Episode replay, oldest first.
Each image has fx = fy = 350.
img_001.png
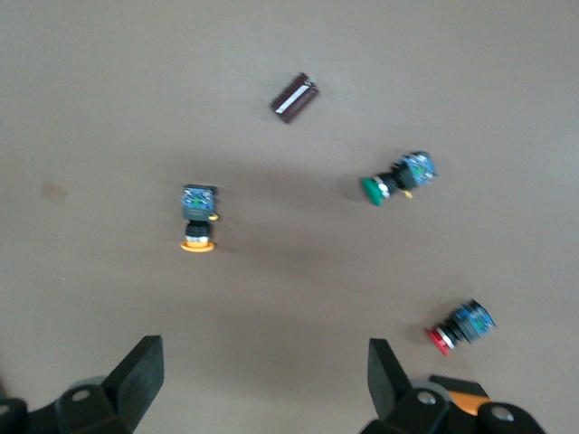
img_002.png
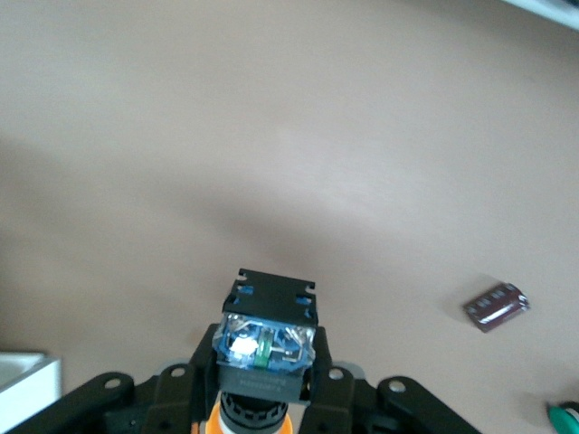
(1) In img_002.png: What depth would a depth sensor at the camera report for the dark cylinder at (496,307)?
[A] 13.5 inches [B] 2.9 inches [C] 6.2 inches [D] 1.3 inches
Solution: A
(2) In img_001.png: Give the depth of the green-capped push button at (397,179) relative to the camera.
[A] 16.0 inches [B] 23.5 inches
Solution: A
